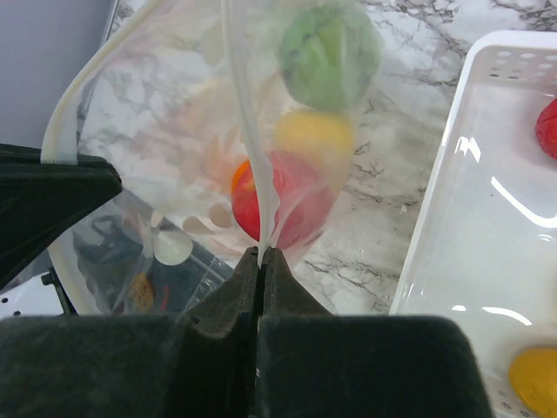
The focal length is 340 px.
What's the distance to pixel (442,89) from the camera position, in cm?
approx. 32.5 centimeters
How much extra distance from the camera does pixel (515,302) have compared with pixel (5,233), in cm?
approx. 19.0 centimeters
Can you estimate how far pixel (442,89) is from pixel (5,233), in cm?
approx. 34.9 centimeters
